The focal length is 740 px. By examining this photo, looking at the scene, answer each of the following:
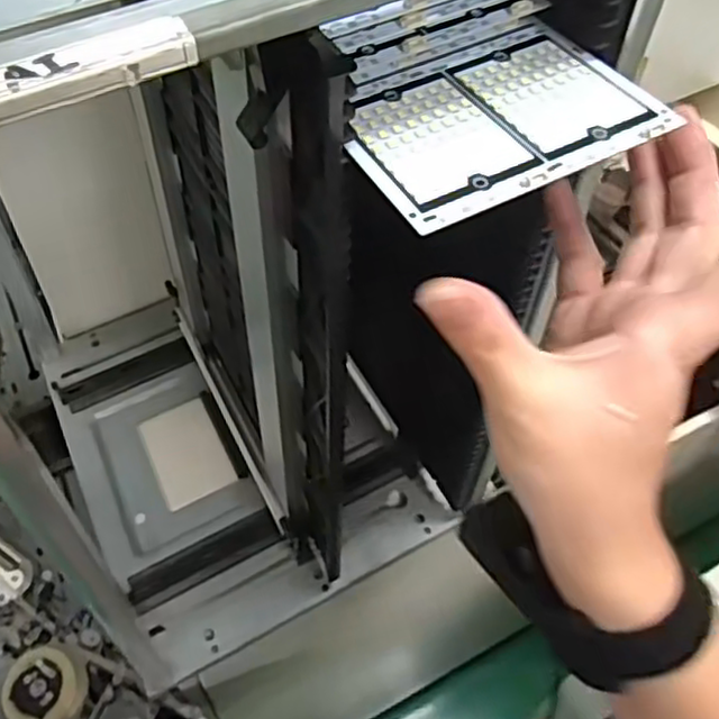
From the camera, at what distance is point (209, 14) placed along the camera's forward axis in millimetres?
195

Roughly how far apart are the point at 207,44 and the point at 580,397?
0.17 meters

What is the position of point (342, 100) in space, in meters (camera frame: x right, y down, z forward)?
(-0.006, -0.089, 0.243)

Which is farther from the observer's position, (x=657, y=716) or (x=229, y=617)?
(x=229, y=617)

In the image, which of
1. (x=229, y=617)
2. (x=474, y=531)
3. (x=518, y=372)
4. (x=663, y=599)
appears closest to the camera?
(x=518, y=372)

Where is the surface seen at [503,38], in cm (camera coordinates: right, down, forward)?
(6.1, -13.7, 30.5)

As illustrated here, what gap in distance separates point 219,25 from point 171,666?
0.55m

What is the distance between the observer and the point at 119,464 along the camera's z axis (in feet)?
2.35

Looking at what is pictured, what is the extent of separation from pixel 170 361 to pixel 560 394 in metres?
0.55

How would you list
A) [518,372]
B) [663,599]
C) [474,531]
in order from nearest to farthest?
[518,372] → [663,599] → [474,531]

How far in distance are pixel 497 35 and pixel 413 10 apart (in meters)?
0.05

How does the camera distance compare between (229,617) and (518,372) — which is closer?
(518,372)

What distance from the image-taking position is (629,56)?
30.5 cm

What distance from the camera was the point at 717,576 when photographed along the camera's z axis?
38.49 inches

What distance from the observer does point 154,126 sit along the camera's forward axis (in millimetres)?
508

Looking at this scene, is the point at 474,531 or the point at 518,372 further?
the point at 474,531

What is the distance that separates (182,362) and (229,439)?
10.0 centimetres

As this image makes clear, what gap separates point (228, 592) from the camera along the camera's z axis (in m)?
0.67

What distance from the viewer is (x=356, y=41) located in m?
0.27

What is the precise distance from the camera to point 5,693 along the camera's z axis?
2.342 ft

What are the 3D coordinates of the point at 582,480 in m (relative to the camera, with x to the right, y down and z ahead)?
(0.074, 0.038, 0.279)

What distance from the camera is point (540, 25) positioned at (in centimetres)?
30.9

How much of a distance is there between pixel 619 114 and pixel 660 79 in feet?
3.11
